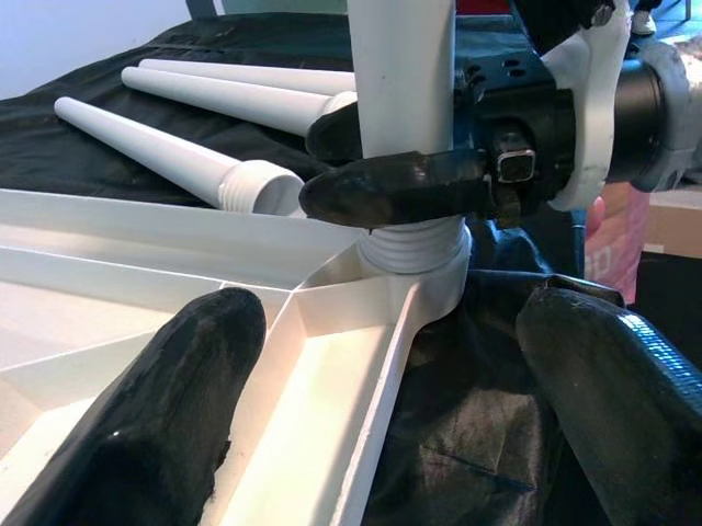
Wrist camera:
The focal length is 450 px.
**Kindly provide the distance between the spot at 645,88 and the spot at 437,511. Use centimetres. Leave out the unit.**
17.3

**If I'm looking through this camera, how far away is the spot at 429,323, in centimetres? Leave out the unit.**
21.0

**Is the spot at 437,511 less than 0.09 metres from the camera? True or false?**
False.

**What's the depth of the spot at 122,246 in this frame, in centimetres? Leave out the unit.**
26.4

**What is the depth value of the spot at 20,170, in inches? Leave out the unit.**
14.4

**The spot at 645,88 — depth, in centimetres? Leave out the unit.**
16.1

